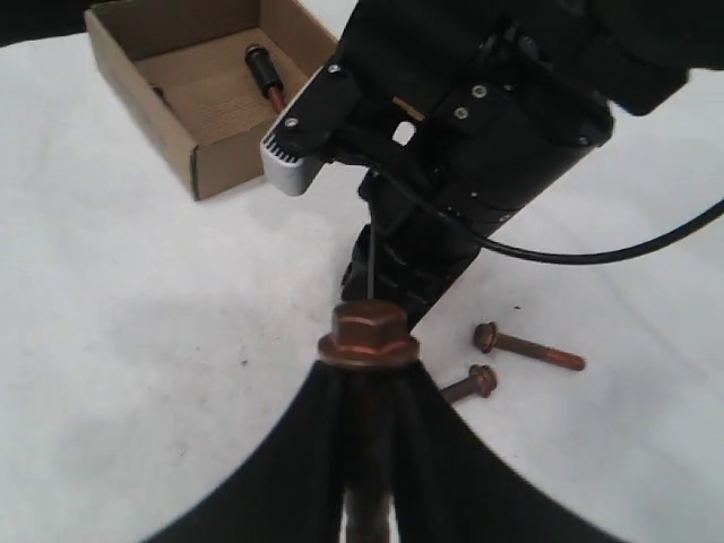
the point at [9, 412] depth from viewpoint	28 centimetres.
the copper-coloured hex-headed bolt at [368, 336] depth from viewpoint	11 centimetres.
the point at [141, 388] depth from viewpoint	30 centimetres.
the point at [574, 320] depth from viewpoint	37 centimetres.
the point at [140, 395] depth from viewpoint	30 centimetres.
the point at [114, 406] depth from viewpoint	29 centimetres.
Euclidean distance the point at [114, 406] to the copper-coloured hex-headed bolt at [368, 336]	24 centimetres.
the point at [61, 365] vs the point at [627, 319] closest	The point at [61, 365].
